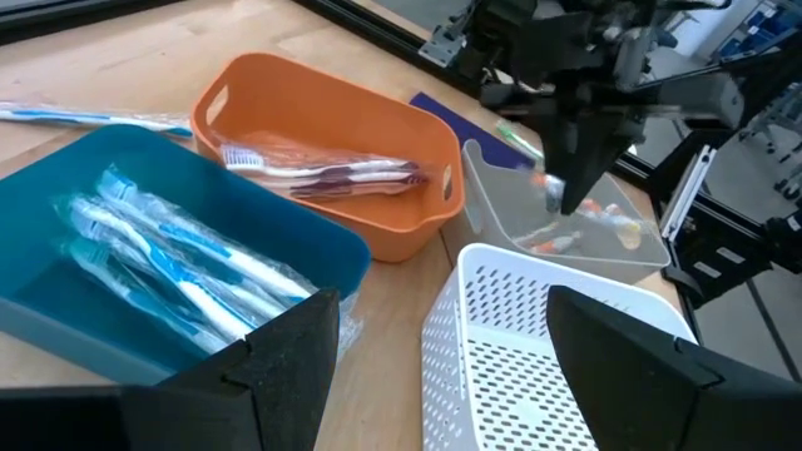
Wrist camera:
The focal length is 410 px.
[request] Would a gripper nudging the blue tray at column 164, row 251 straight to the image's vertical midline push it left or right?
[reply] right
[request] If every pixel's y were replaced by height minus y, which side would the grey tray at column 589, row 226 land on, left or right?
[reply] right
